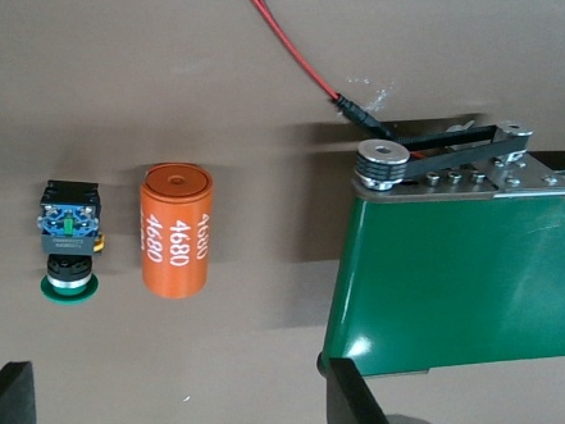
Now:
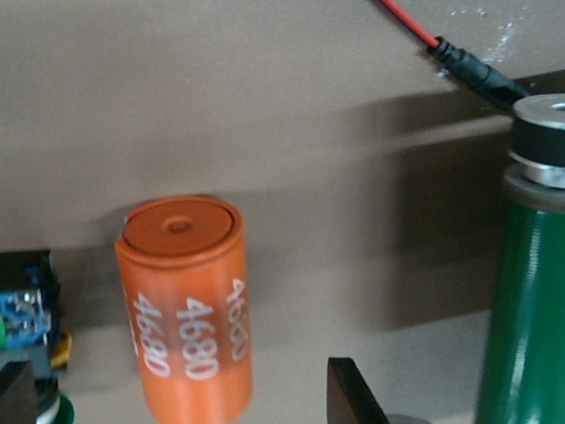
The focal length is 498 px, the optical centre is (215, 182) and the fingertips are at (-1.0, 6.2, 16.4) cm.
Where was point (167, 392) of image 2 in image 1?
[157, 271]
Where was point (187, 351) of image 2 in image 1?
[173, 249]
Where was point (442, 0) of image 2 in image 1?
[343, 73]
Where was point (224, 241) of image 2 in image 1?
[201, 192]
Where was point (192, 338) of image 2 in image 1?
[176, 242]
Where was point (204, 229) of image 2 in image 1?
[191, 184]
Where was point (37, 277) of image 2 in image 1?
[93, 198]
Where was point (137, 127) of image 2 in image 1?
[159, 121]
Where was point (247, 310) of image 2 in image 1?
[208, 232]
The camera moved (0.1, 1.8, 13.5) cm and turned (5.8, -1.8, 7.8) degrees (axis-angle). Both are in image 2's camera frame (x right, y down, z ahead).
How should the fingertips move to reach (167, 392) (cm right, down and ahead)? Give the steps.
Same point in image 1: (157, 271)
Lens distortion: small
With the camera's turn undone = (157, 271) rotated by (-5.8, 1.8, -7.8) degrees = (188, 330)
Disparity in y = 330 − 392 = -62 px
Pixels from centre = 330 − 182 = 148 px
Depth = (focal length × move down − pixels from centre × move ahead) / disparity = (498 × 1.8 − 148 × 13.5) / (-62) = (896.4 − 1998) / (-62) = -1101.6 / (-62) = 17.8 cm
Right of the camera = (x − centre x) × depth / focal length = (167 − 215) × 17.8 / 498 = -1.7 cm
Down from the camera = (y − centre y) × depth / focal length = (392 − 182) × 17.8 / 498 = 7.5 cm
From the fingertips = (right, down, depth) − fingertips = (-1.7, 7.5, 17.8) − (-1.0, 6.2, 16.4) = (-0.7, 1.3, 1.4) cm
Between the fingers? maybe
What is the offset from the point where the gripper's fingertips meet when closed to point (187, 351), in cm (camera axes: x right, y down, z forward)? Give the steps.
Same point in image 1: (173, 249)
Lens distortion: small
With the camera's turn undone = (173, 249) rotated by (-5.8, 1.8, -7.8) degrees = (201, 305)
Disparity in y = 305 − 351 = -46 px
Pixels from centre = 305 − 182 = 123 px
Depth = (focal length × move down − pixels from centre × move ahead) / disparity = (498 × 1.8 − 123 × 13.5) / (-46) = (896.4 − 1660.5) / (-46) = -764.1 / (-46) = 16.6 cm
Right of the camera = (x − centre x) × depth / focal length = (187 − 215) × 16.6 / 498 = -0.9 cm
Down from the camera = (y − centre y) × depth / focal length = (351 − 182) × 16.6 / 498 = 5.6 cm
From the fingertips = (right, down, depth) − fingertips = (-0.9, 5.6, 16.6) − (-1.0, 6.2, 16.4) = (0.1, -0.6, 0.2) cm
Between the fingers? yes
